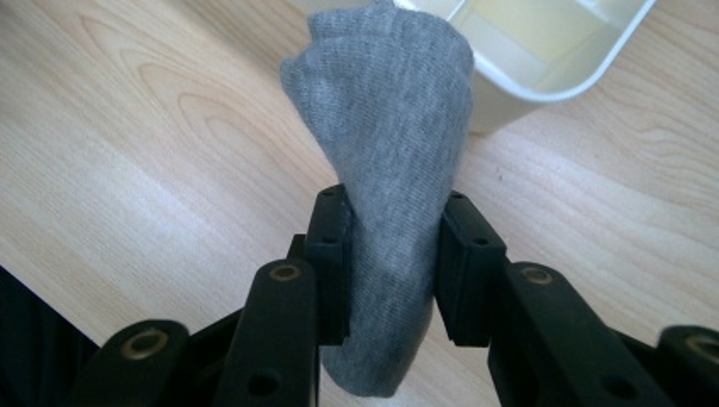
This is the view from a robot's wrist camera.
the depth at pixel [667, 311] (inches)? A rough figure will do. 8 in
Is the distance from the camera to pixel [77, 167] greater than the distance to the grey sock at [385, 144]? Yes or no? Yes
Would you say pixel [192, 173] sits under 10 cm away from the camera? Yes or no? No
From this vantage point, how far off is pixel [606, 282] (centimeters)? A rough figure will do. 20 cm
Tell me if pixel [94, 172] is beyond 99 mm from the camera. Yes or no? Yes
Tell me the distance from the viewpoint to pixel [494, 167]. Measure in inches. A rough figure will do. 8 in
